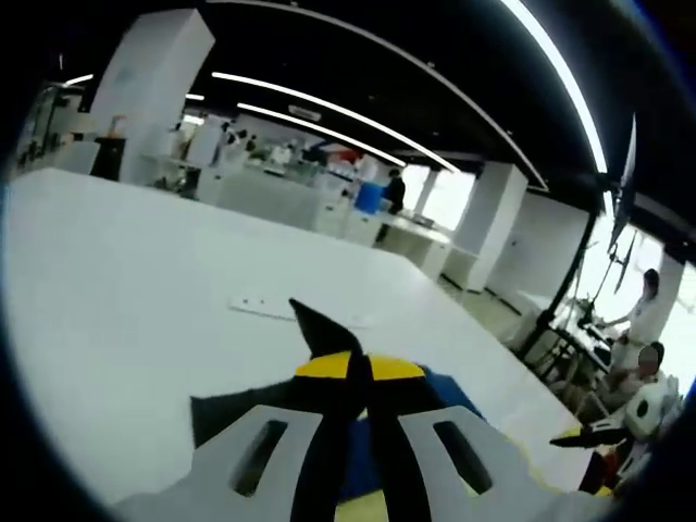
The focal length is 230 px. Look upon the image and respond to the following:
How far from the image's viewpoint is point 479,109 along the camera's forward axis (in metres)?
2.291

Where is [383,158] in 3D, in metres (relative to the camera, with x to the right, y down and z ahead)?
(0.729, -2.786, 6.047)

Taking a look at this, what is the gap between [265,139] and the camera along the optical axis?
5.079 meters

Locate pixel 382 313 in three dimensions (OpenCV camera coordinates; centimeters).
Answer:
(5.9, 13.4, 53.8)

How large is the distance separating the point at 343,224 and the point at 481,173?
10.625 ft

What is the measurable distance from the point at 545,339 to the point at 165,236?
2510mm

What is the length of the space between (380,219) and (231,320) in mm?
2343

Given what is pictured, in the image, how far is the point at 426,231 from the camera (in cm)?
332.8

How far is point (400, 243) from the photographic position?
128.16 inches

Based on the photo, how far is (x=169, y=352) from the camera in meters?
0.212

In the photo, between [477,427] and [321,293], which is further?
[321,293]

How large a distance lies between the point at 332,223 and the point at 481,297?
3181 mm

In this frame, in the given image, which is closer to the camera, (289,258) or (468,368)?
(468,368)

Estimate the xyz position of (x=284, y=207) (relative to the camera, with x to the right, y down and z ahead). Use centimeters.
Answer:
(-35.4, -24.4, 106.6)

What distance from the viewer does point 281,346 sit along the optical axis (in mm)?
325

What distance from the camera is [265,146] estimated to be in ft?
16.663

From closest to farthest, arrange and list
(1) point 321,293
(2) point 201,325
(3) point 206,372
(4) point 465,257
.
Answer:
(3) point 206,372
(2) point 201,325
(1) point 321,293
(4) point 465,257

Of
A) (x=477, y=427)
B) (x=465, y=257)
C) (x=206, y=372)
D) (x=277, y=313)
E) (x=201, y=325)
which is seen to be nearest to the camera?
(x=477, y=427)

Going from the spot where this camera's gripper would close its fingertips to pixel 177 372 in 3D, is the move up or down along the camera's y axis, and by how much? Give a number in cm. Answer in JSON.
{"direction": "down", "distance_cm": 9.4}

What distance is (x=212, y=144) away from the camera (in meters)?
1.768

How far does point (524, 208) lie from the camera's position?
379.3 centimetres

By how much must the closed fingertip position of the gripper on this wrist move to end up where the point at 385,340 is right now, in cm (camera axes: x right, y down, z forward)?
(5.9, 11.6, 31.5)

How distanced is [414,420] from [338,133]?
6.408 m

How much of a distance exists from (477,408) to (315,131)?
21.120 feet

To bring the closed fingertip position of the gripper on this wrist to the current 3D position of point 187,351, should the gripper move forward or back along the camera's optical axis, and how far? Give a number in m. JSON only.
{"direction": "forward", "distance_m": 0.107}

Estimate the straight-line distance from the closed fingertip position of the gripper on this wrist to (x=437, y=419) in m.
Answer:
0.072

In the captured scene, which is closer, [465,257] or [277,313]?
[277,313]
